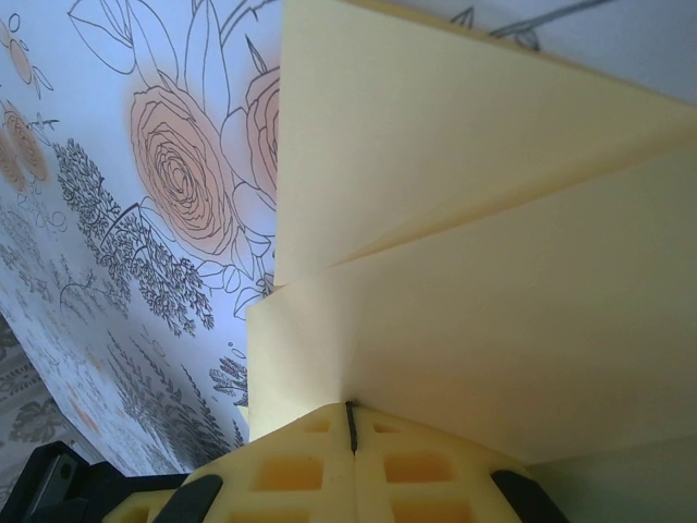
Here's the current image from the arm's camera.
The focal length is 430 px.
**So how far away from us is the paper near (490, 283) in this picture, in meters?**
Somewhere near 0.06m.

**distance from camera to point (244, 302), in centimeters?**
10cm from the camera.

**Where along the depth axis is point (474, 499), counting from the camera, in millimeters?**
I'd say 57mm.

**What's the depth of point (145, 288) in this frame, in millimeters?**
Estimated at 142mm.

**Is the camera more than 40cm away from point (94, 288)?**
No

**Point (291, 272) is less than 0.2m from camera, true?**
Yes

